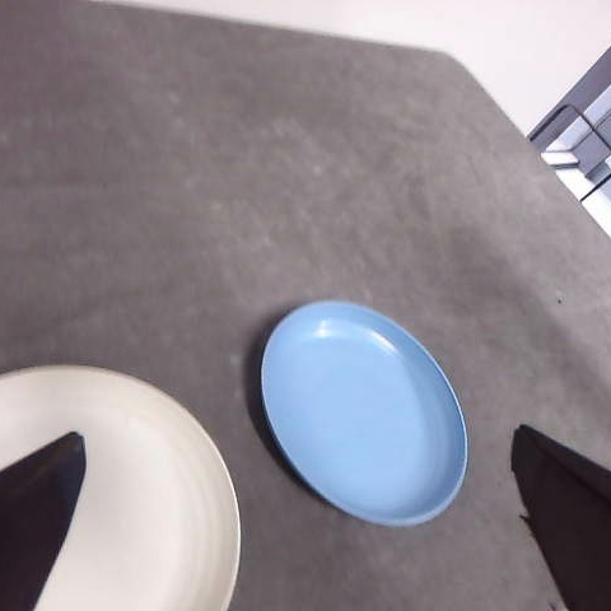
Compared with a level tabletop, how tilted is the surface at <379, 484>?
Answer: 7°.
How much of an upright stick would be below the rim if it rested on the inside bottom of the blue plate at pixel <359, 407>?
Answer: 1.8 cm.
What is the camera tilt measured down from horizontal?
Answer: 44°.
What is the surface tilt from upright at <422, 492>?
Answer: 63°.
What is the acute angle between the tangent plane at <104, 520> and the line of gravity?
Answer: 88°.
